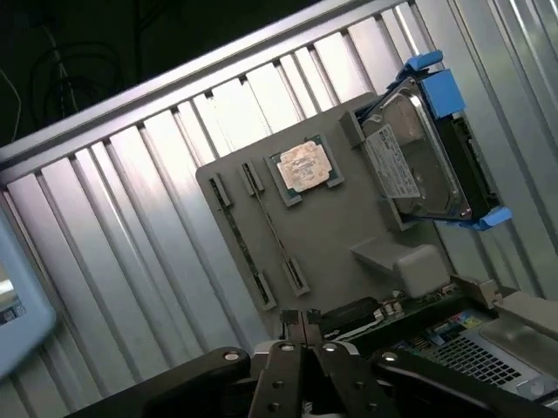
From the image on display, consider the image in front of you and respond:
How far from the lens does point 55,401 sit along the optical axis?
0.363m

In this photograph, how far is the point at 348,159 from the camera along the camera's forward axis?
0.358 m

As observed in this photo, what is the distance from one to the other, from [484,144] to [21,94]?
4.768ft

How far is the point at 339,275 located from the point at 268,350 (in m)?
0.263

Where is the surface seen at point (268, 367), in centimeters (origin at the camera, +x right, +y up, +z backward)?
(-0.3, -4.2, -9.3)

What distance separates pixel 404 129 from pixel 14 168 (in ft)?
1.278

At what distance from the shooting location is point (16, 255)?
1.085 feet

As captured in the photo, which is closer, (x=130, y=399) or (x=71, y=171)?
(x=130, y=399)

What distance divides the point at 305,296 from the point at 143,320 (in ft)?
0.574

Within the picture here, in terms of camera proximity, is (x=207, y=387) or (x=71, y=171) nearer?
(x=207, y=387)

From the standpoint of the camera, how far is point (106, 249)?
36.4 centimetres

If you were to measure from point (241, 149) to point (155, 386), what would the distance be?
0.294m

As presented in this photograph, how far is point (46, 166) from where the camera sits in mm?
363

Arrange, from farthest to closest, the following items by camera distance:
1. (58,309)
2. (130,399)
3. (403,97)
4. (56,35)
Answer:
(56,35) → (58,309) → (403,97) → (130,399)

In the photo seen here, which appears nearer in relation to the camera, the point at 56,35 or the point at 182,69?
the point at 182,69

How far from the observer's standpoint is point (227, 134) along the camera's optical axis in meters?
0.364

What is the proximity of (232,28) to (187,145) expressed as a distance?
3.117ft

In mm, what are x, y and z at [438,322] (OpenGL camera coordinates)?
(165, -113, -351)

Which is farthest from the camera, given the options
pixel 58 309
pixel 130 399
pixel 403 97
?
pixel 58 309

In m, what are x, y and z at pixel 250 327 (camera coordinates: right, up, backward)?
(-0.029, -0.123, -0.367)

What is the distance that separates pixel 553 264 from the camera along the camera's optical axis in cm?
37.5

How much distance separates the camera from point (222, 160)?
35.7 centimetres

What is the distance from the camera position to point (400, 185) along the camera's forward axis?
293 millimetres
